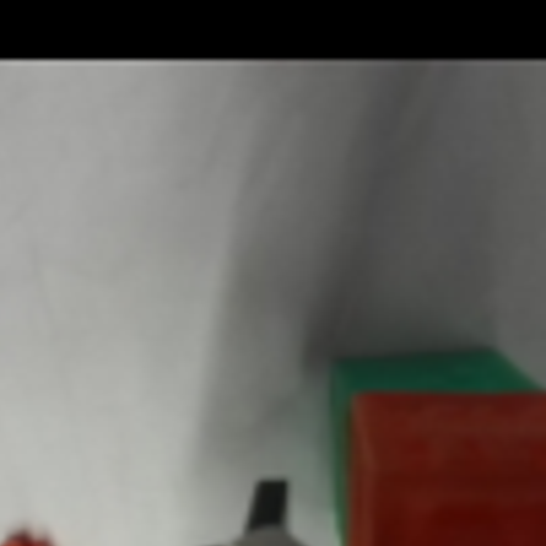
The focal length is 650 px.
How far does the camera sit from the red cube at x=510, y=527?
roughly 105 mm
What is the Euclidean distance between the spot at pixel x=456, y=332 and the red cube at x=510, y=527?
roughly 103 mm
distance camera the spot at pixel x=143, y=208
roughly 202 mm
